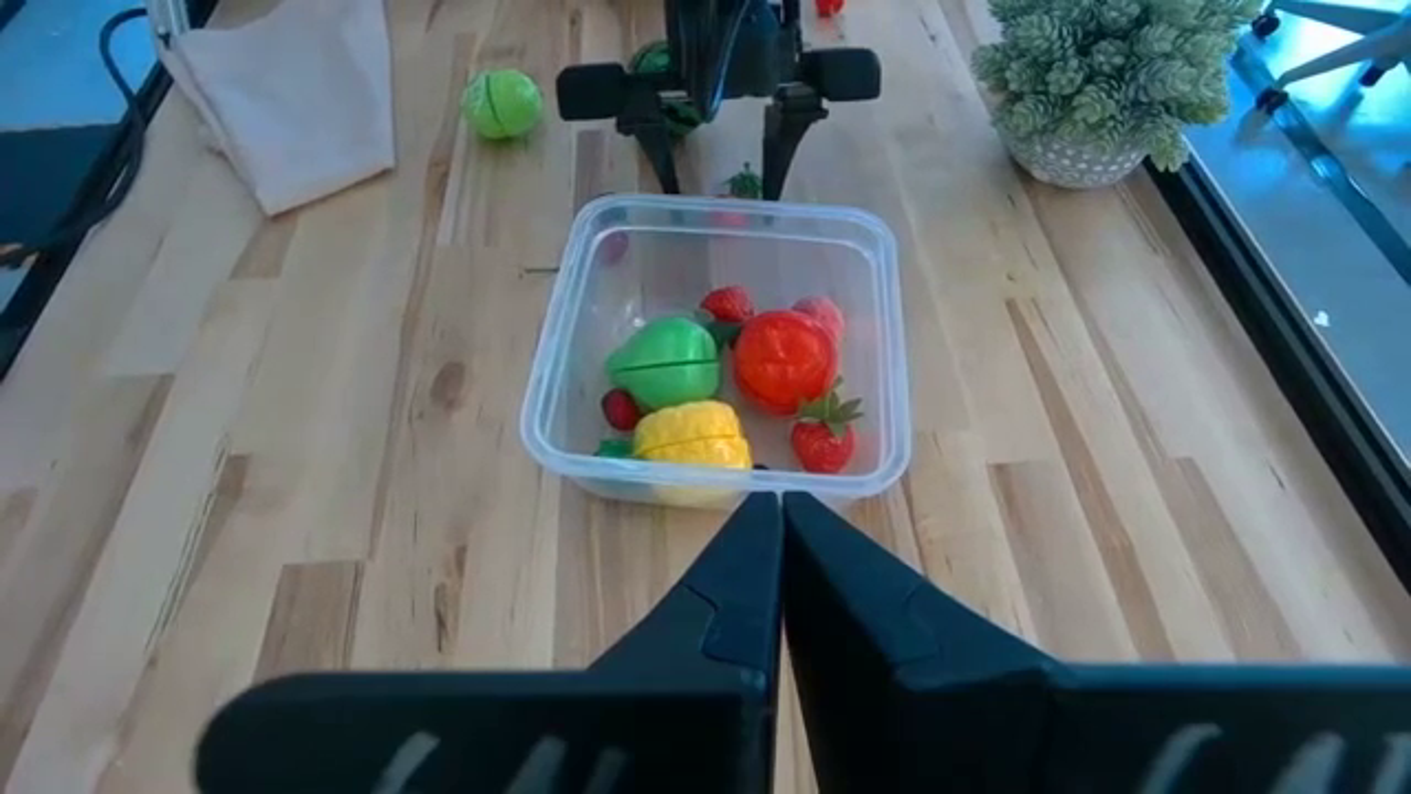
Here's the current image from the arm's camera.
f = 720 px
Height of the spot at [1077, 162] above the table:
0.033 metres
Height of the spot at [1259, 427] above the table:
0.000 metres
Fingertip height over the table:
0.229 metres
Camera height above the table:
0.330 metres
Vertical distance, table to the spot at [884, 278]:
0.057 metres
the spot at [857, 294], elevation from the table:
0.029 metres
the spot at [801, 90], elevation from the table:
0.082 metres
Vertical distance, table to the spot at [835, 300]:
0.018 metres
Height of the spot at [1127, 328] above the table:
0.000 metres
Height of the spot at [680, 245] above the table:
0.041 metres
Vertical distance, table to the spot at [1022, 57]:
0.091 metres
